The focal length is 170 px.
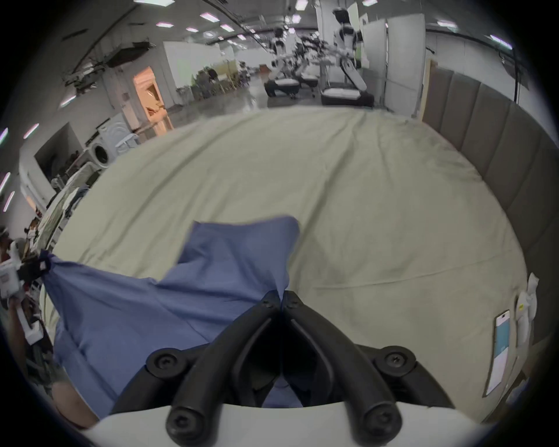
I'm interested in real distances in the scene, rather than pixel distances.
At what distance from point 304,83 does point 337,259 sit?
4.794m

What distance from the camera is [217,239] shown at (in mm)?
227

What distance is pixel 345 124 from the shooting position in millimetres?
455

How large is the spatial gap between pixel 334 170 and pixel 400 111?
9.056 feet

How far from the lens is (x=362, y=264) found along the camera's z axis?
186 millimetres

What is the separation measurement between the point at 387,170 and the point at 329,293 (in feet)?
0.931

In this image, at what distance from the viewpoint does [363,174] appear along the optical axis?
28.6 centimetres

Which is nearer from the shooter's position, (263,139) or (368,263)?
(368,263)

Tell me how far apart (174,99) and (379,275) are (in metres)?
8.023

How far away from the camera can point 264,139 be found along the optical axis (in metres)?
0.415

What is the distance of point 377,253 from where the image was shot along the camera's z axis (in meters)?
0.191

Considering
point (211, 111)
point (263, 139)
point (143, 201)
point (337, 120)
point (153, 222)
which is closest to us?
point (153, 222)

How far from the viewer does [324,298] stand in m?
0.169

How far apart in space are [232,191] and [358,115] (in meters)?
0.601

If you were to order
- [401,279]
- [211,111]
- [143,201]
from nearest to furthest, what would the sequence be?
[401,279]
[143,201]
[211,111]

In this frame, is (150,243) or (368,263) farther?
(150,243)

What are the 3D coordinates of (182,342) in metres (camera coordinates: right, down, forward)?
(-0.125, 0.153, 0.154)

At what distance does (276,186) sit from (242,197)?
0.062 meters

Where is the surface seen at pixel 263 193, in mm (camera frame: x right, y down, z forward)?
(-26, -51, 277)

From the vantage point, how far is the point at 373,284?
0.556ft

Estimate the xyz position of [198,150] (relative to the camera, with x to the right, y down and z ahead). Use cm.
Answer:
(-24.5, -22.0, 43.3)

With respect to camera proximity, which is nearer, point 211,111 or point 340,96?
point 340,96

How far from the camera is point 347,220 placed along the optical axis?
22.7 centimetres
